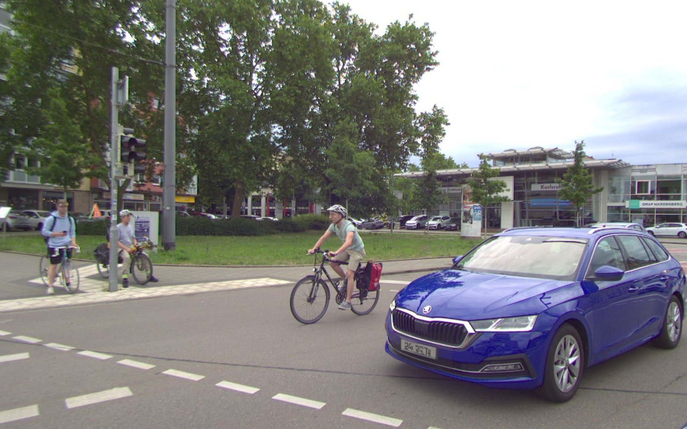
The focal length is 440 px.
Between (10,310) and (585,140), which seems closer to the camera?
(10,310)

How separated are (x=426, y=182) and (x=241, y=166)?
15608 mm

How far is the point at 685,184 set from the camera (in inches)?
1748

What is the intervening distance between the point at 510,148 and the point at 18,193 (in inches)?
2254

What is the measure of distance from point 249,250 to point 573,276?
15.4 m

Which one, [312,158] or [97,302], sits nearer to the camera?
[97,302]

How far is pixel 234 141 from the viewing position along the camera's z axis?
26668mm

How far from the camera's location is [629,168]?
155ft

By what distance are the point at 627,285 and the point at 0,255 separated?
16293mm

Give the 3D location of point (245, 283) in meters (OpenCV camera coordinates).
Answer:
(-2.36, 1.59, 10.42)

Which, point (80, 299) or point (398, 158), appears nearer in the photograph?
point (80, 299)

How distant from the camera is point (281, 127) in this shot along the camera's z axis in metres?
28.7

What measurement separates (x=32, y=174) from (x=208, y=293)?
40.3 feet

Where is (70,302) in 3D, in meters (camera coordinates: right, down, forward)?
(-5.05, 1.56, 8.01)

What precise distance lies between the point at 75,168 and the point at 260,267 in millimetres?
9932

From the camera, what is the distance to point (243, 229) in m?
30.1

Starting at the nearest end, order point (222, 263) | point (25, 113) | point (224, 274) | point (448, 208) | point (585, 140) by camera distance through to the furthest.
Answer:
point (224, 274) → point (222, 263) → point (25, 113) → point (585, 140) → point (448, 208)

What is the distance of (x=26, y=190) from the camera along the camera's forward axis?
1467 inches

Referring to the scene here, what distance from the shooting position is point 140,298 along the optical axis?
849 centimetres

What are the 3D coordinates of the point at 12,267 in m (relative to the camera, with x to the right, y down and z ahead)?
(-8.69, 1.35, 11.38)

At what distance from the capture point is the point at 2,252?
46.6ft

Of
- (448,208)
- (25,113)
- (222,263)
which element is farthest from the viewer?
(448,208)

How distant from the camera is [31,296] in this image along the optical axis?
825cm
